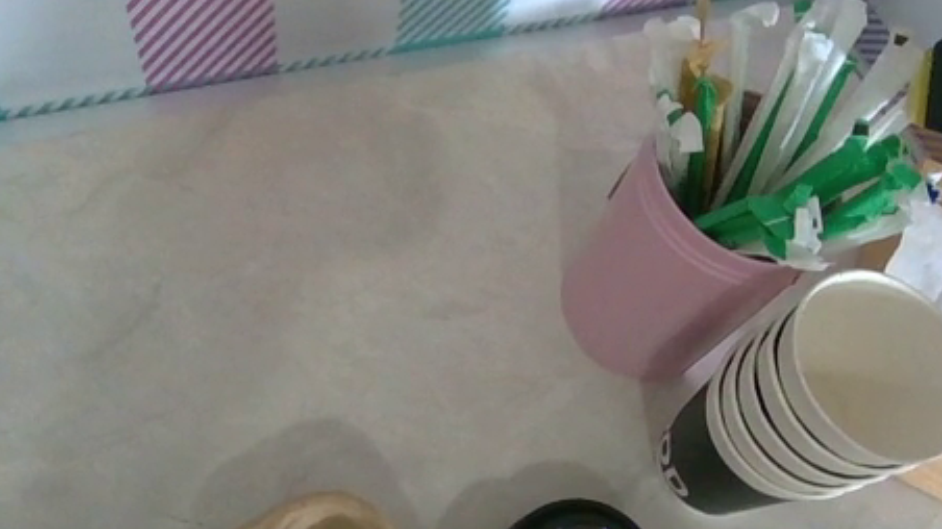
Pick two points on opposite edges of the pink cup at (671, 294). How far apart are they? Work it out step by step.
True size ≈ 9.2 cm
Endpoints: (596, 226), (720, 338)
Size in pixels = sqrt((720 - 596)^2 + (338 - 226)^2) = 167 px
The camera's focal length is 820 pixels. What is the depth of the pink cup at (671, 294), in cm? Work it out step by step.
Depth = focal length * true size / size in pixels = 820 * 9.2 / 167 = 45.2 cm
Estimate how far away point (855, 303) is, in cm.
36.5
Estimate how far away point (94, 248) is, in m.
0.477
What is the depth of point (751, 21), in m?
0.385
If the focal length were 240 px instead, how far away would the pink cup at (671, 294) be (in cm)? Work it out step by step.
Depth = focal length * true size / size in pixels = 240 * 9.2 / 167 = 13.2 cm
